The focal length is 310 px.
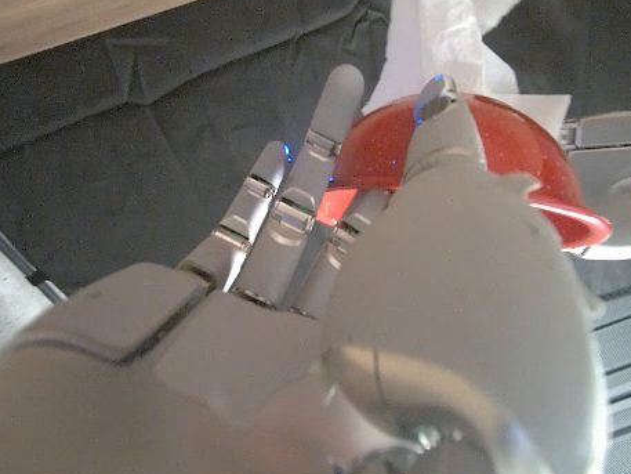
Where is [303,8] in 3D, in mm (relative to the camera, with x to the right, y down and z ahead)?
(-18, -331, 493)

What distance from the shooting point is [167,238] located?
64.5cm

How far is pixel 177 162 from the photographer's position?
57.8 cm

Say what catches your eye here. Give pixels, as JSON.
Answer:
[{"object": "cloth", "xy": [445, 25]}, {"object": "bowl", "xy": [489, 140]}]

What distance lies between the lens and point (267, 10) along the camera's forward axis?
1.605ft

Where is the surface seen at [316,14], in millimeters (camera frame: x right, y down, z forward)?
(3, -327, 498)

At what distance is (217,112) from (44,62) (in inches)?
10.04

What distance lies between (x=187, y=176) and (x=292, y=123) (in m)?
0.22

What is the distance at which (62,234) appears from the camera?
0.62 metres

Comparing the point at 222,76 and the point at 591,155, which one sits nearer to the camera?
the point at 591,155

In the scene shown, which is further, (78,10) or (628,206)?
(78,10)

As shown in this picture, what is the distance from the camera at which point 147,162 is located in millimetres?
573

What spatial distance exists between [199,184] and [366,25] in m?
0.39

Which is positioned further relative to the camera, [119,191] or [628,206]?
[119,191]

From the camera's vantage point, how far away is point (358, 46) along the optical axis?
52.1 cm

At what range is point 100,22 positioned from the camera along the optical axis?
1.413 feet

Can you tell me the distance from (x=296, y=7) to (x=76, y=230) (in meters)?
0.56

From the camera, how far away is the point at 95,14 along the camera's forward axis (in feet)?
1.28
